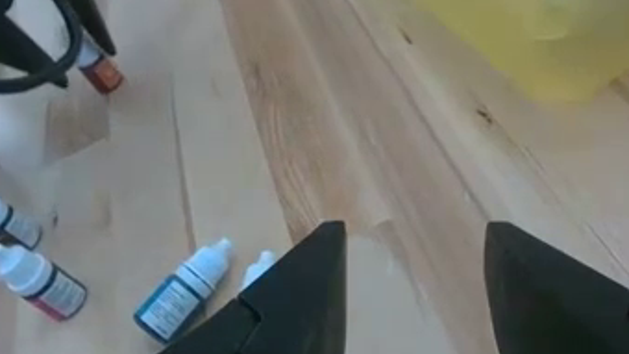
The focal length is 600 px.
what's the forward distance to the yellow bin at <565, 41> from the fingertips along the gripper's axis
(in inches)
5.3 in
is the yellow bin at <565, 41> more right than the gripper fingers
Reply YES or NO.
YES
